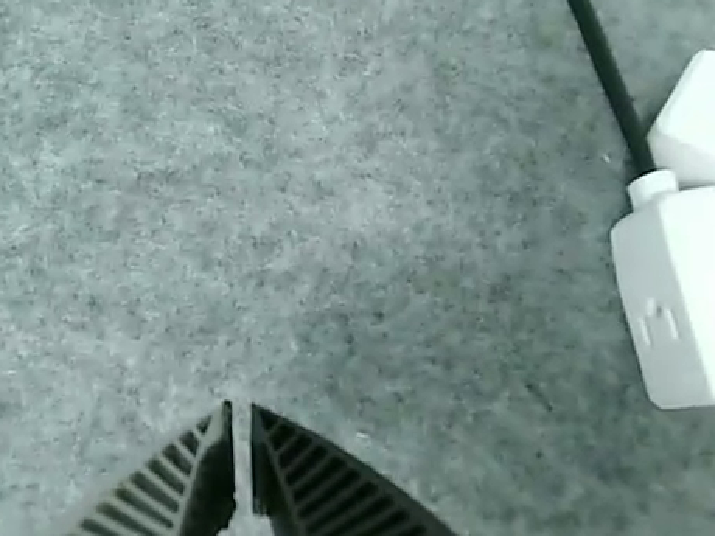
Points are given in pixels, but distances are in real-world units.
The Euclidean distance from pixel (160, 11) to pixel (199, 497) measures 137 millimeters.
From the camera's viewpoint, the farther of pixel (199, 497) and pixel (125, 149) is pixel (125, 149).
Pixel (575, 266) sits 189 millimeters from the camera.
